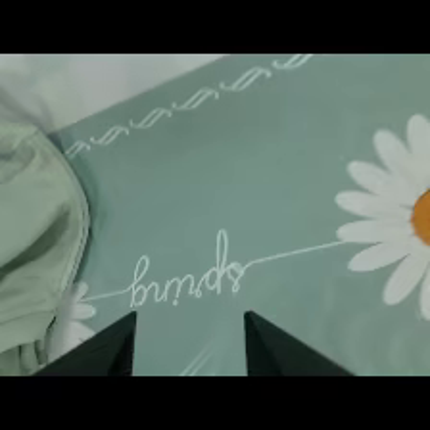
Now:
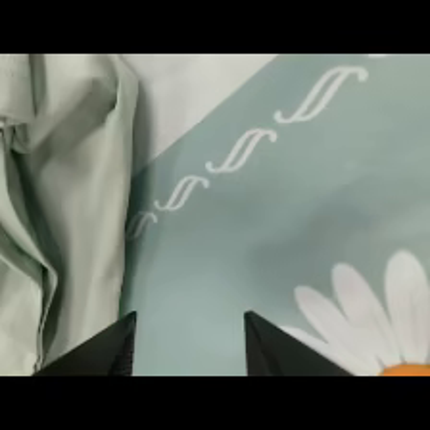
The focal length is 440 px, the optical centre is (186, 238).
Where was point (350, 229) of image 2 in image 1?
out of view
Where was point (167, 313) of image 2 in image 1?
[238, 155]
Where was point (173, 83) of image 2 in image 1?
out of view
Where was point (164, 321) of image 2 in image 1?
[231, 163]
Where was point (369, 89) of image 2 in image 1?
out of view
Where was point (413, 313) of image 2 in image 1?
out of view
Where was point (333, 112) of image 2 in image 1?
out of view
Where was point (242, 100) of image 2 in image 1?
out of view
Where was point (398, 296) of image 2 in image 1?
out of view
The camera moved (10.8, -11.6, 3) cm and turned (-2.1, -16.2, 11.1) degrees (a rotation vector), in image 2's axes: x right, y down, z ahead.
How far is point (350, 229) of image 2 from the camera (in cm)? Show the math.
In image 1: out of view, so can't triangulate
Depth ≈ 16.1 cm
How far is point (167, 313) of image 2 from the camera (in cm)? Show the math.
In image 1: (238, 155)
Lens distortion: small
With the camera's turn undone = (238, 155) rotated by (2.1, 16.2, -11.1) degrees = (352, 110)
Disparity in y = 110 − 313 = -203 px
Pixels from centre = 110 − 238 = -128 px
Depth = (focal length × move down − pixels from centre × move ahead) / disparity = (440 × (-11.6) − (-128) × 3) / (-203) = (-5104 − (-384)) / (-203) = -4720 / (-203) = 23.3 cm
